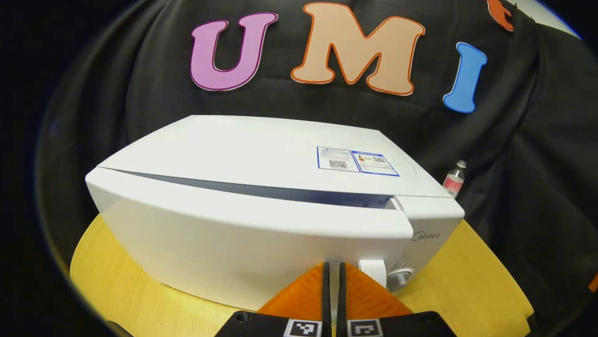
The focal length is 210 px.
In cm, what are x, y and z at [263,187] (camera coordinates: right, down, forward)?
(-2.8, 1.6, 15.1)

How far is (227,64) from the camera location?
1.743 feet

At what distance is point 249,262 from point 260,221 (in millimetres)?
52

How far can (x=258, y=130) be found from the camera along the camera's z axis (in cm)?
27.7

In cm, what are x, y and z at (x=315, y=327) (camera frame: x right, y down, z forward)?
(0.3, 7.2, 5.7)

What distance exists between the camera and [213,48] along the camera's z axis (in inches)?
20.05

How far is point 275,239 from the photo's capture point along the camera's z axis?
11.9 centimetres

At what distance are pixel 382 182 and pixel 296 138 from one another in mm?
134

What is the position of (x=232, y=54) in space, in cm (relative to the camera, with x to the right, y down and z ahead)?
(-22.6, -40.0, 51.2)

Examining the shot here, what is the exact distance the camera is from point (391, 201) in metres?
0.148

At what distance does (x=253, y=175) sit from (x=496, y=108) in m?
0.781

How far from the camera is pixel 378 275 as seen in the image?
4.50 inches

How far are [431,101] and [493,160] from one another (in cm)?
41.7

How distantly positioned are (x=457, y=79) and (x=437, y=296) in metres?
0.662

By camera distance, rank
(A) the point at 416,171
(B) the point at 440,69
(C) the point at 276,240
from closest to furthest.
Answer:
(C) the point at 276,240 < (A) the point at 416,171 < (B) the point at 440,69

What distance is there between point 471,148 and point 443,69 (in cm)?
33.0

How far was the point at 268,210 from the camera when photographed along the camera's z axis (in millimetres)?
123

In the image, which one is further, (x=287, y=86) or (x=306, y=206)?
(x=287, y=86)

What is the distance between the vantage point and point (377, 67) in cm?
46.2

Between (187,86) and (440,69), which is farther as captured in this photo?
(187,86)

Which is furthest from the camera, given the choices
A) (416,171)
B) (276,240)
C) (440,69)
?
(440,69)

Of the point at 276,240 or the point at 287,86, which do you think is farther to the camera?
the point at 287,86

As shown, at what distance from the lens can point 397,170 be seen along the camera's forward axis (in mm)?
196
